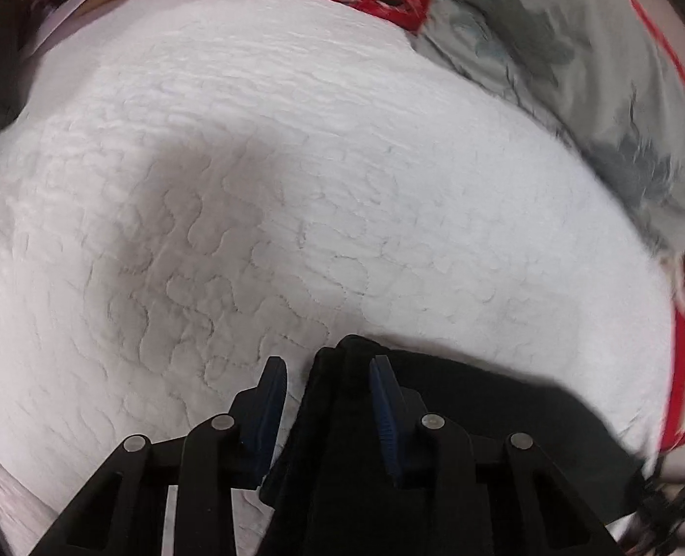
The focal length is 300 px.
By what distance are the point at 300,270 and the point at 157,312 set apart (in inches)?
2.44

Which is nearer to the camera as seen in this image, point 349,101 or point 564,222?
point 349,101

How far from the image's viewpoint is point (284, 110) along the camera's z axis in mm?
151

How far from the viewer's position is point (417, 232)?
153 millimetres

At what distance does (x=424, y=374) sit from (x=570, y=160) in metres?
0.345

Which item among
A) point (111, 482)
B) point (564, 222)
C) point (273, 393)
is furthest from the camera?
point (564, 222)

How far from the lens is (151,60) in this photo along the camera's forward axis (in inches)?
5.42

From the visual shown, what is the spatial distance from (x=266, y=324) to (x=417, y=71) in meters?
0.238

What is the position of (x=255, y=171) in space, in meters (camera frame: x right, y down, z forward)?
(-0.041, -0.051, 0.134)

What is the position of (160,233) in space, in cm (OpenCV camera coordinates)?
(-7.7, -1.9, 11.1)

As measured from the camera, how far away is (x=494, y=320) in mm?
155

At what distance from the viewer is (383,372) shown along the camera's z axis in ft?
0.321

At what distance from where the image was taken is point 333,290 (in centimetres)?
13.0

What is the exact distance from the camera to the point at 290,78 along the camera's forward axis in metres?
0.162

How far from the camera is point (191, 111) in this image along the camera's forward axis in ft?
0.436

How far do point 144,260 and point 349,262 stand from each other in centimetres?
9.0

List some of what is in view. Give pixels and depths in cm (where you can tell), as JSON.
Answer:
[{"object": "white quilted bed", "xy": [291, 186], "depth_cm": 13.8}, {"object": "grey flowered pillow", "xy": [610, 127]}, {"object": "pants", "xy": [513, 411], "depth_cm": 13.1}]

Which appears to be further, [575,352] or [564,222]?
[564,222]
